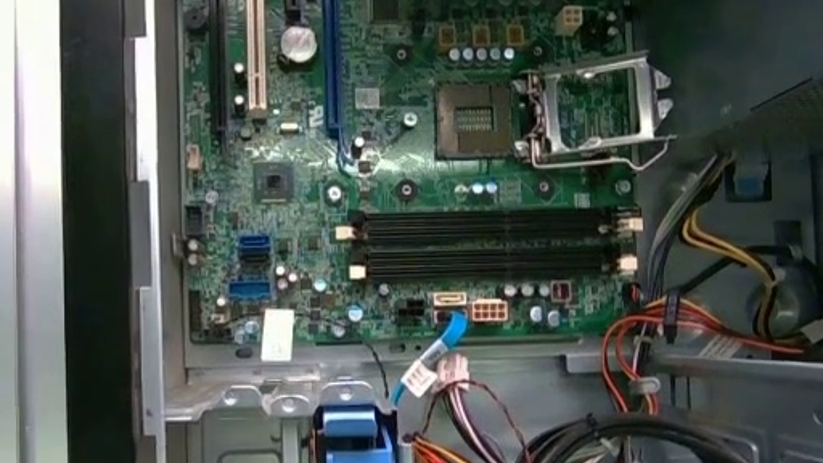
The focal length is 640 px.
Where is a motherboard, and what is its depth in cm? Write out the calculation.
Location: (365, 55)
Endpoints: (183, 132), (632, 125)
Span in the image = √((632 − 183)² + (132 − 125)²) = 449 px
True span ≈ 23.9 cm
Distance = focal length × true span ÷ span in the image = 640 × 23.9 ÷ 449 = 34.1 cm
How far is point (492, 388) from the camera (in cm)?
34.9
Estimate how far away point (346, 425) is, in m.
0.194
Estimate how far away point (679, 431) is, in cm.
27.5
